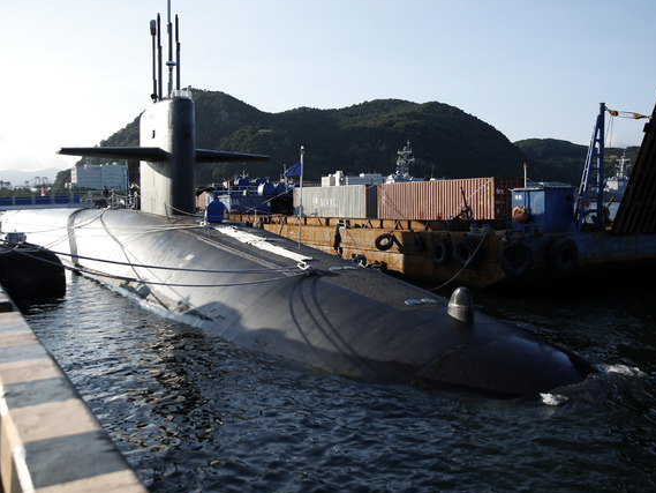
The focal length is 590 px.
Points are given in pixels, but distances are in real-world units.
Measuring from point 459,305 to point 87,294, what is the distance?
13.1 m

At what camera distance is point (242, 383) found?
941cm

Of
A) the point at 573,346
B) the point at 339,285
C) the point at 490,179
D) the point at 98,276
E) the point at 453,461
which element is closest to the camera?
the point at 453,461

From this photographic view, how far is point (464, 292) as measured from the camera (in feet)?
30.4

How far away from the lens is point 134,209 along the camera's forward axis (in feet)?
72.3

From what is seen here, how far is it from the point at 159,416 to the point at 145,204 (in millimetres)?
12128

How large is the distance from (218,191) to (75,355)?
119 feet

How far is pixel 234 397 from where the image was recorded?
895cm

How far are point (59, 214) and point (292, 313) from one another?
18418 millimetres

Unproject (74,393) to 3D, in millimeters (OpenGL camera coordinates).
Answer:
(-1728, -998, -4075)

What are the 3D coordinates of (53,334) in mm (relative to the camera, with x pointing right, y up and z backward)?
(-6199, -1980, -13517)

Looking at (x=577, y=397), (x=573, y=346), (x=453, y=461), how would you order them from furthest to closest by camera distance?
(x=573, y=346)
(x=577, y=397)
(x=453, y=461)

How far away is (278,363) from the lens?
9.93 meters

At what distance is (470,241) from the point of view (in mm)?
20607

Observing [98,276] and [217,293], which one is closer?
[217,293]

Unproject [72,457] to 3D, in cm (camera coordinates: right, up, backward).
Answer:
(-132, -109, -309)

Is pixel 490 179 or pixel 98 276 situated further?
pixel 490 179

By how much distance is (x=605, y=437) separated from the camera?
740cm

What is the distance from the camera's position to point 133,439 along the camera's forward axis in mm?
7640

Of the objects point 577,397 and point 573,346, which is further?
point 573,346

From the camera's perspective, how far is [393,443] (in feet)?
23.8

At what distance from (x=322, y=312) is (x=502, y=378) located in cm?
330

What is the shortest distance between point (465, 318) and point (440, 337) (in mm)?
642
